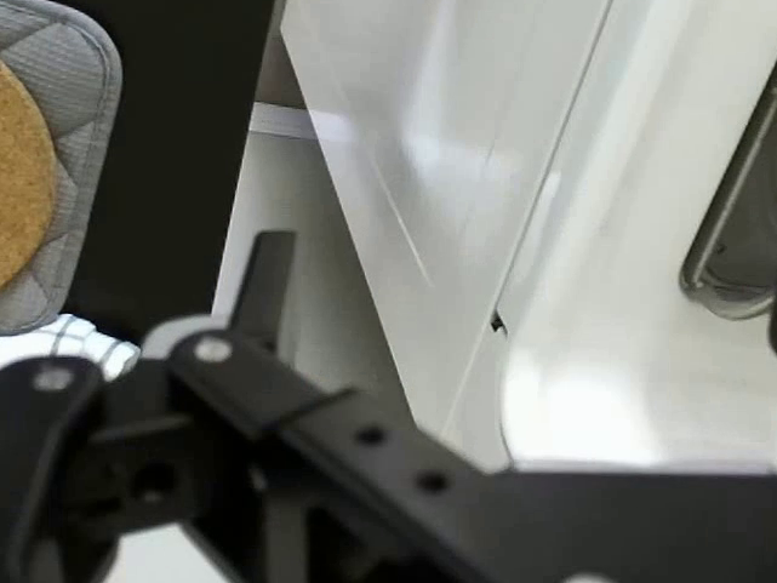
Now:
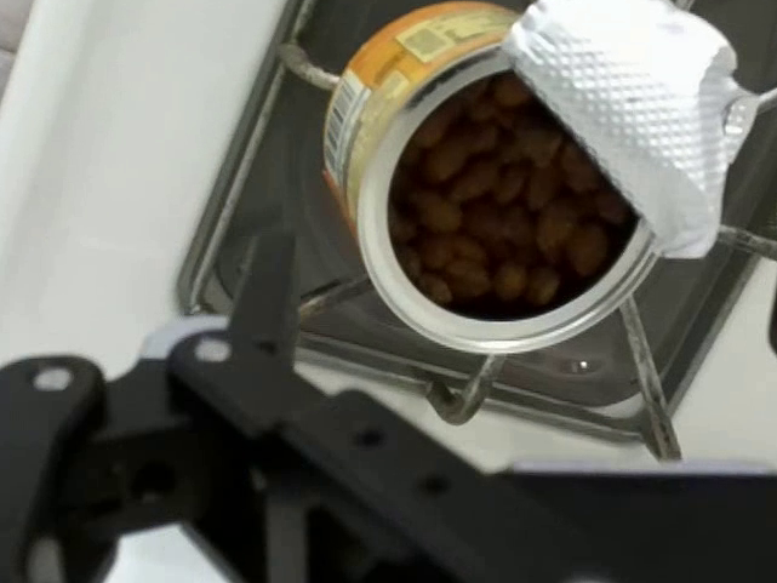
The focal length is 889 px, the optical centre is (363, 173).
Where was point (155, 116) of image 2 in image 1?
[685, 154]
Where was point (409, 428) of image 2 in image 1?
on the gripper
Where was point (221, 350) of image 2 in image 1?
on the gripper
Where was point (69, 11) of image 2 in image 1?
[645, 92]
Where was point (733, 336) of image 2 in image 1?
out of view
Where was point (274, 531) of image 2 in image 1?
on the gripper
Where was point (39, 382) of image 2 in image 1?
on the gripper
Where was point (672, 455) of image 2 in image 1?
out of view
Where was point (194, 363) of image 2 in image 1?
on the gripper
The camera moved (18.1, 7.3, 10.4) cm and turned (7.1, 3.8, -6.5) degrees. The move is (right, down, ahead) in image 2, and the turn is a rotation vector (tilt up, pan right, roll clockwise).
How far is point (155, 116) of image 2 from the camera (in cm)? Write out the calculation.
In image 1: (685, 154)
Lens distortion: small
Corrected for the turn = (685, 154) rotated by (-7.1, -3.8, 6.5) degrees = (616, 296)
Shift in x = 616 − 155 = 461 px
Pixels from centre = 616 − 363 = 253 px
Depth = (focal length × move right − pixels from centre × move ahead) / shift = (889 × 18.1 − 253 × 10.4) / 461 = (16090.9 − 2631.2) / 461 = 13459.7 / 461 = 29.2 cm
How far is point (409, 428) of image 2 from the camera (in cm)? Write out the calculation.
In image 1: it moves with the camera, so can't triangulate
Estimated depth ≈ 9.3 cm
